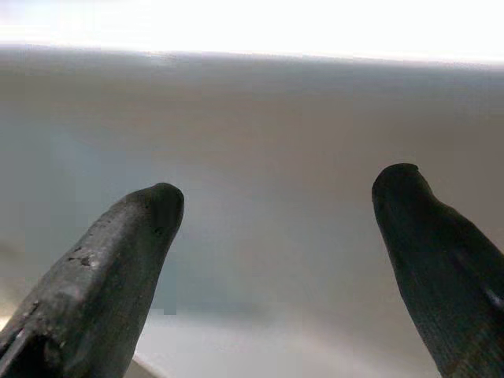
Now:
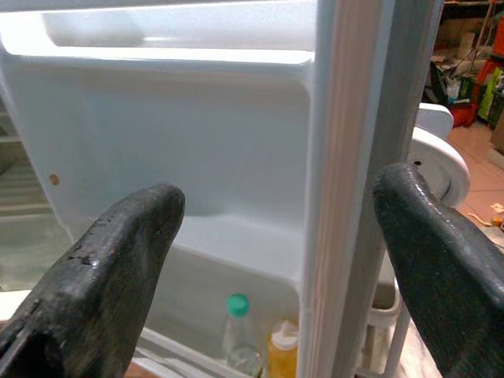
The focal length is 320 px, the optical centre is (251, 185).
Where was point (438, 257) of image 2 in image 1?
on the gripper
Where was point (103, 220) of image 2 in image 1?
on the gripper
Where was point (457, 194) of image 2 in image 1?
out of view
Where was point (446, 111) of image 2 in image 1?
out of view
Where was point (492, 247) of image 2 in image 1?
on the gripper
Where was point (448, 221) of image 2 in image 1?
on the gripper
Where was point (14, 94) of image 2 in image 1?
out of view
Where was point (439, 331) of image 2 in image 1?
on the gripper
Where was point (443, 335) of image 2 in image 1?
on the gripper
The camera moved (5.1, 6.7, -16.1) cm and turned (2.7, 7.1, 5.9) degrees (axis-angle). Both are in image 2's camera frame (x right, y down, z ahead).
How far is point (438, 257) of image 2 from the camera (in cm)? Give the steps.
In image 1: it moves with the camera, so can't triangulate
Depth ≈ 6.7 cm
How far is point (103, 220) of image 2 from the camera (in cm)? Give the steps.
In image 1: it moves with the camera, so can't triangulate
Depth ≈ 7.0 cm
